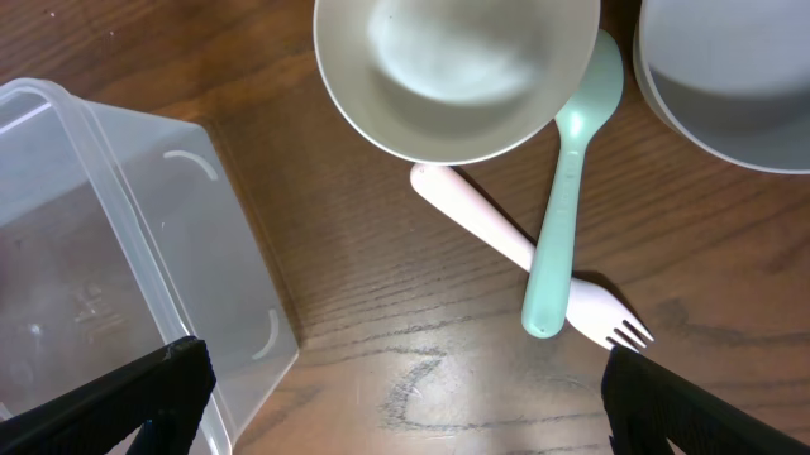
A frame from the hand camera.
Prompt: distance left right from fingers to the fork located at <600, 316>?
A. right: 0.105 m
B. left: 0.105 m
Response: A

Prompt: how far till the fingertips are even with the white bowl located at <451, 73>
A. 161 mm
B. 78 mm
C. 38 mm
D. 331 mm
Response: A

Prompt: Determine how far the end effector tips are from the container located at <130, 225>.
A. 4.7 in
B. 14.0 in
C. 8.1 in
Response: A

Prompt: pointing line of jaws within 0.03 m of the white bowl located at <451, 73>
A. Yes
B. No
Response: B

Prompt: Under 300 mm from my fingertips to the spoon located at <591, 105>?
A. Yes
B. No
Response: A

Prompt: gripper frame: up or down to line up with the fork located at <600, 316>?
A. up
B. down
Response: B

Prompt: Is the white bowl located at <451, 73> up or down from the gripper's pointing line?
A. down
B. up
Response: B

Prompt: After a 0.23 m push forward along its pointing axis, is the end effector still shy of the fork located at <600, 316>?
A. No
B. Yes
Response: A

